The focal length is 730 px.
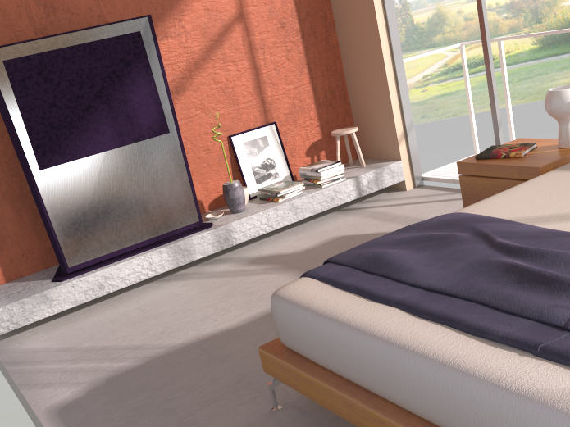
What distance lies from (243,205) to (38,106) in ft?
5.57

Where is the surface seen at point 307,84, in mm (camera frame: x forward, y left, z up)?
(6377, -198, 1115)

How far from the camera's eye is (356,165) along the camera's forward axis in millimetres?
6452

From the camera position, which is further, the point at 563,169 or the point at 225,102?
the point at 225,102

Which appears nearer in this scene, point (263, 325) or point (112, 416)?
point (112, 416)

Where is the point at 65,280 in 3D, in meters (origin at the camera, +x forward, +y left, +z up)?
(4.95, 1.51, -0.46)

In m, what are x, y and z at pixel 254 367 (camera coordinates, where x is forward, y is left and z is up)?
(3.64, 0.15, -0.78)

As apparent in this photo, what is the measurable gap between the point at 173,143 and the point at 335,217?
4.95 ft

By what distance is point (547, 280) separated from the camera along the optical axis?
2.37 meters

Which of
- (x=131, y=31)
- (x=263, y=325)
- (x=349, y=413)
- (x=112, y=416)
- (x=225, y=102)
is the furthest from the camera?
(x=225, y=102)

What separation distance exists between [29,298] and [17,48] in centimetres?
163

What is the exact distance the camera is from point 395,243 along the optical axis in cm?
317

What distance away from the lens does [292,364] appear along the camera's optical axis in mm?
2902

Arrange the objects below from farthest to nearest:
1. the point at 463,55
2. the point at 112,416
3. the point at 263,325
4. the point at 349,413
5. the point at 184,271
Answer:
the point at 463,55
the point at 184,271
the point at 263,325
the point at 112,416
the point at 349,413

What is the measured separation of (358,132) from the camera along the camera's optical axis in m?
6.65

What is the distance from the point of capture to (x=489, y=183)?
4.32 meters

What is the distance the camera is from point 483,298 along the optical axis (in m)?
2.42

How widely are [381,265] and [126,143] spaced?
277 cm

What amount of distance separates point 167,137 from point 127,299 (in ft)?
3.95

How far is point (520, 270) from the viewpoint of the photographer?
2.50 metres

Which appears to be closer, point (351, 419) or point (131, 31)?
point (351, 419)

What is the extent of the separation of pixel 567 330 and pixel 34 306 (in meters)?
3.66

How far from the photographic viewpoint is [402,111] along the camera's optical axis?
20.3 feet
